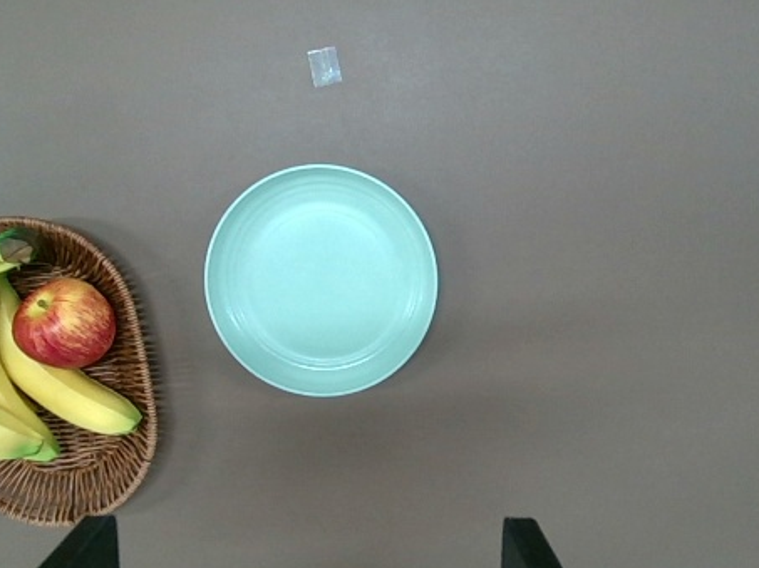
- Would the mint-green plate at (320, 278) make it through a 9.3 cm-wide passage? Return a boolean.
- False
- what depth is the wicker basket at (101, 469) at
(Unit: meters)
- ~0.598 m
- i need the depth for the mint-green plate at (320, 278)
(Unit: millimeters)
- ~569 mm
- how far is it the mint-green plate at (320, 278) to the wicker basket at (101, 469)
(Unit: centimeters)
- ~27.2 cm
